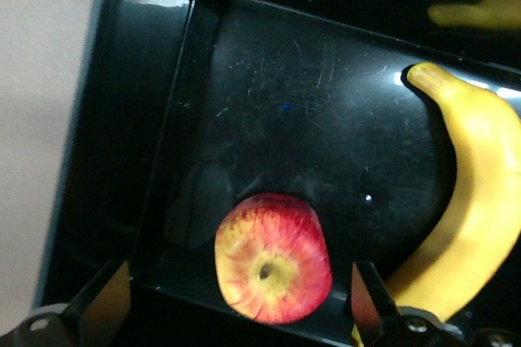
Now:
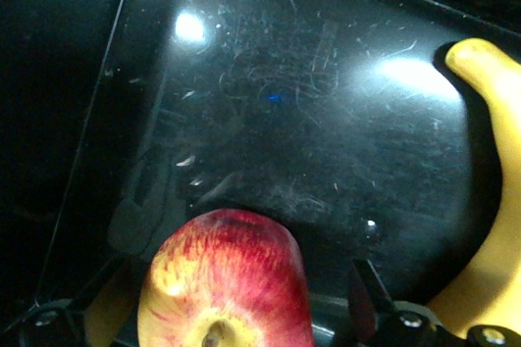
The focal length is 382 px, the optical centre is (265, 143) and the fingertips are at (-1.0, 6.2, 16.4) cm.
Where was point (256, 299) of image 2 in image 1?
[292, 242]
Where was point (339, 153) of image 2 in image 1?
[340, 148]
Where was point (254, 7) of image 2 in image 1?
[271, 52]
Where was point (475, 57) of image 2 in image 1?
[425, 75]
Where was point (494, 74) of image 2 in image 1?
[439, 86]
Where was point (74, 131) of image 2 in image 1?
[151, 149]
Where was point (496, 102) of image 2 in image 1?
[444, 105]
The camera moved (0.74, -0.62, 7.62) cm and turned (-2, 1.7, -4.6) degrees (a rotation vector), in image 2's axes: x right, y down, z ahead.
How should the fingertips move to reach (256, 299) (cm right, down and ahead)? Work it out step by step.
In image 1: (292, 242)
Lens distortion: small
Without the rotation = (292, 242) rotated by (2, -1.7, 4.6) degrees = (273, 229)
Parallax in y = 229 - 299 = -70 px
Pixels from centre = 229 - 143 = 86 px
Depth = (focal length · move down - pixels from centre · move ahead) / parallax = (382 · (-0.62) - 86 · 7.62) / (-70) = (-236.84 - 655.32) / (-70) = -892.16 / (-70) = 12.7 cm
Right of the camera = (x - centre x) · depth / focal length = (256 - 265) · 12.7 / 382 = -0.3 cm
Down from the camera = (y - centre y) · depth / focal length = (299 - 143) · 12.7 / 382 = 5.2 cm
Offset = (right, down, depth) - fingertips = (-0.3, 5.2, 12.7) - (-1.0, 6.2, 16.4) = (0.7, -1.0, -3.7) cm
Between the fingers? maybe
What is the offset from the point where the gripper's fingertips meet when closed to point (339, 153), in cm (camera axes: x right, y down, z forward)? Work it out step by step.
In image 1: (340, 148)
Lens distortion: small, but the point shifts too little to triangulate reliably
Depth by eye ≈ 18.3 cm
Right of the camera = (x - centre x) · depth / focal length = (339 - 265) · 18.3 / 382 = 3.5 cm
Down from the camera = (y - centre y) · depth / focal length = (153 - 143) · 18.3 / 382 = 0.5 cm
Offset = (right, down, depth) - fingertips = (3.5, 0.5, 18.3) - (-1.0, 6.2, 16.4) = (4.5, -5.7, 1.9) cm
Between the fingers? no
